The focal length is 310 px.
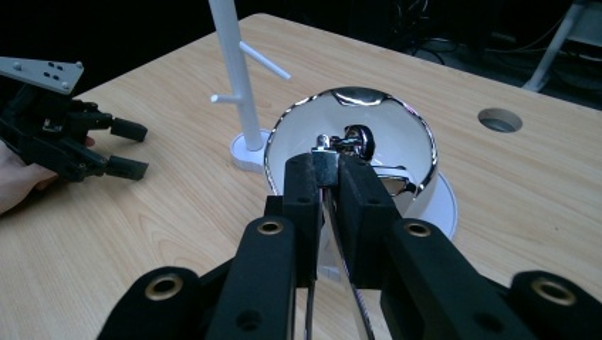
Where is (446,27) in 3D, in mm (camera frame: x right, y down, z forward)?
(803, -784, 1687)

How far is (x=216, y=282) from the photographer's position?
2.65 inches

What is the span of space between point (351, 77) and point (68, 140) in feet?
1.214

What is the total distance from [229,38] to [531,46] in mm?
1797

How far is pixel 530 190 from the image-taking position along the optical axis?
1.001ft

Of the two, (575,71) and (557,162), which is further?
(575,71)

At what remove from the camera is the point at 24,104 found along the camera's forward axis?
284 millimetres

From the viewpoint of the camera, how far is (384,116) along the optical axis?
0.258 m

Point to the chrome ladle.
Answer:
[355,145]

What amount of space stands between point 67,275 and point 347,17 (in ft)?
5.067

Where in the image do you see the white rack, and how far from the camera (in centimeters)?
(234, 78), 29.4 centimeters

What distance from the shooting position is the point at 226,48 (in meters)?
0.273

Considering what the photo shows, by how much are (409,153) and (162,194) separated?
0.866 feet

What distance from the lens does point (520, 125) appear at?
0.374m

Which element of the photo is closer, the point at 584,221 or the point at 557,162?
the point at 584,221

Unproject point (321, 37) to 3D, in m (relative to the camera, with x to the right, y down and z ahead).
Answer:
(0.039, -0.246, 0.573)

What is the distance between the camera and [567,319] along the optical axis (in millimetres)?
50

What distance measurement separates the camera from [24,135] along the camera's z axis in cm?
28.6

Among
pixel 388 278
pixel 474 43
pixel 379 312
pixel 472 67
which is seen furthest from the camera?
pixel 472 67
